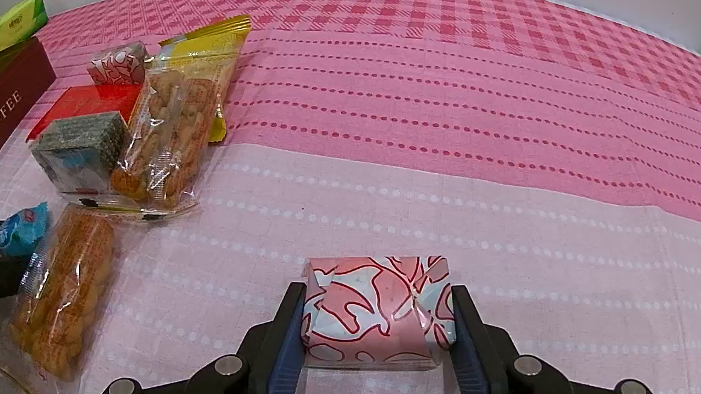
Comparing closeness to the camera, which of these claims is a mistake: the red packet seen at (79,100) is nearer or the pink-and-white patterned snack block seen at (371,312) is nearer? the red packet is nearer
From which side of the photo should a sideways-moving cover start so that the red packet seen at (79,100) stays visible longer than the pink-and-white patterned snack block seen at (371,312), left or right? right
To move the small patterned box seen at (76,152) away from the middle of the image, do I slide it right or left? left
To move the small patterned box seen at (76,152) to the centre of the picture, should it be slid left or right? right
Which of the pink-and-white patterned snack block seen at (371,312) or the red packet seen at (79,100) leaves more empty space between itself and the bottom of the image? the red packet
